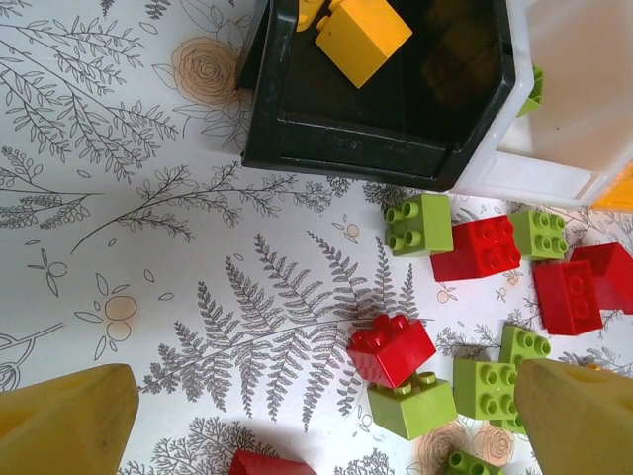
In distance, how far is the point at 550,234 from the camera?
0.864 ft

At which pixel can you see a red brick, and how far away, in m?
(391, 348), 0.186 m

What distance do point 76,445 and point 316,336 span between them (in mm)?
140

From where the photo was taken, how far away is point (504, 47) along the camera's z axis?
0.184 m

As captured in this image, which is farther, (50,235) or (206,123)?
(206,123)

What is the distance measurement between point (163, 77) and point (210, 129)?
34mm

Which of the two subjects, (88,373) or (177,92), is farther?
(177,92)

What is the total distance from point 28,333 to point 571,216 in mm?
358

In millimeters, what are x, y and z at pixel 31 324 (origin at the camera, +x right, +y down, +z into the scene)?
(-119, 35, 157)

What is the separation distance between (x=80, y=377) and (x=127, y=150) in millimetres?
130

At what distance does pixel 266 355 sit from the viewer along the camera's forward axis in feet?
0.633

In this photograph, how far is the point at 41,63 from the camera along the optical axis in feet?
0.573

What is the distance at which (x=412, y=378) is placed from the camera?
0.660 ft

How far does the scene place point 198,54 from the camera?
205 millimetres

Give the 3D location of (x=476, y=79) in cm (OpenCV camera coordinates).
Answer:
(7.9, -8.0, 19.3)

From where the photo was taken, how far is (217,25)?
0.697ft

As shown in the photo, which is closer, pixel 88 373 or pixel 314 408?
pixel 88 373

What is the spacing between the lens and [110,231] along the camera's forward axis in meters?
0.175
